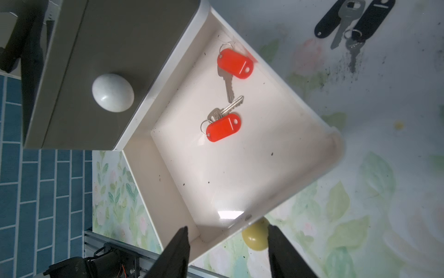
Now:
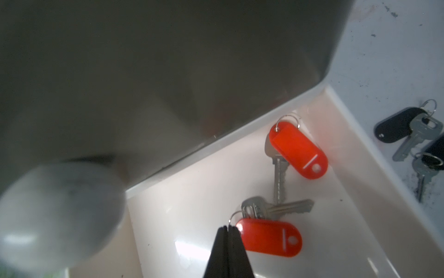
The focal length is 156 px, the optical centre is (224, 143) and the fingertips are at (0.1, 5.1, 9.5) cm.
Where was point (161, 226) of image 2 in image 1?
[176, 146]
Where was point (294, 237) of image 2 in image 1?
[236, 119]
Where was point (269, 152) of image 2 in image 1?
[220, 74]
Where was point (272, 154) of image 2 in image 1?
[222, 74]
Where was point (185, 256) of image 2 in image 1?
[188, 154]
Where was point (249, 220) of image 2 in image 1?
[212, 124]
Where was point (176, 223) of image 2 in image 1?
[180, 141]
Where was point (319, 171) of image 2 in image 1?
[249, 71]
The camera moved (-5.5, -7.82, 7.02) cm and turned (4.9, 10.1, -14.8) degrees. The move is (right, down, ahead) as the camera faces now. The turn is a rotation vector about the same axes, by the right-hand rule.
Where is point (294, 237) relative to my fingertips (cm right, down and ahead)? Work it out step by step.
In image 1: (236, 119)
Lens distortion: small, but non-square pixels can throw off triangulation
Depth by eye: about 11.8 cm
Right of the camera: about 5.3 cm
Down from the camera: about 6.6 cm
Offset = (right, down, depth) - fingertips = (5.3, 6.6, 11.8) - (0.1, 5.1, 9.5) = (5.2, 1.5, 2.3) cm
Is that point where the fingertips would close? no
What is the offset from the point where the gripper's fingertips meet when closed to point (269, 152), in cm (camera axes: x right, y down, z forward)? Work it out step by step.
In image 1: (220, 74)
Lens distortion: small, but non-square pixels can throw off triangulation
Depth by eye: about 14.2 cm
Right of the camera = (x - centre x) * depth / focal length = (269 - 224) * 14.2 / 156 = 4.1 cm
Down from the camera = (y - centre y) * depth / focal length = (152 - 143) * 14.2 / 156 = 0.8 cm
Offset = (right, down, depth) - fingertips = (4.1, 0.8, 14.2) - (0.1, 5.1, 9.5) = (4.0, -4.3, 4.7) cm
Is that point where the fingertips would close? no
